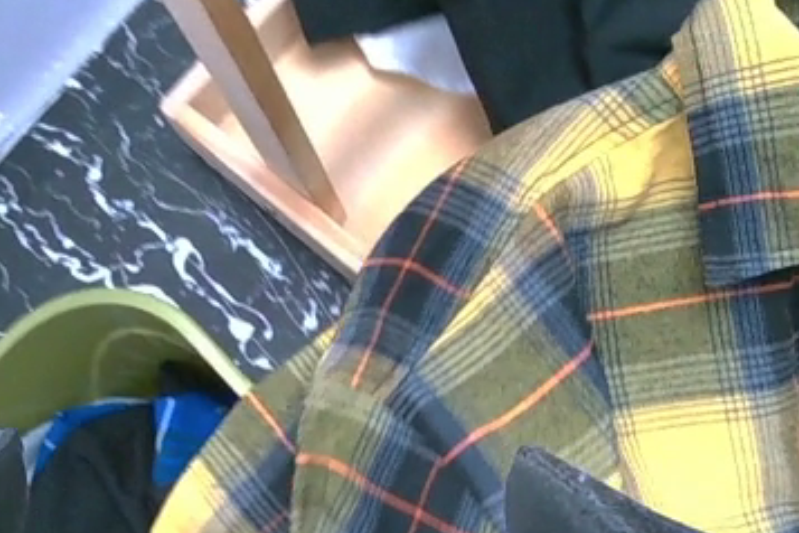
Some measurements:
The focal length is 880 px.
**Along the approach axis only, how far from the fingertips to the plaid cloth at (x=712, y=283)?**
Along the tool axis, the plaid cloth at (x=712, y=283) sits beyond the tool tip by 15 centimeters.

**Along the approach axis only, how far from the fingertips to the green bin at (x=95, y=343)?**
Along the tool axis, the green bin at (x=95, y=343) sits beyond the tool tip by 23 centimeters.

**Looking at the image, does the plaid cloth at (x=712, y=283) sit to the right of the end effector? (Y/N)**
Y

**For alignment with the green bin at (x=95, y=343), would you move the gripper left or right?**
With respect to the fingers, the green bin at (x=95, y=343) is located on the left.

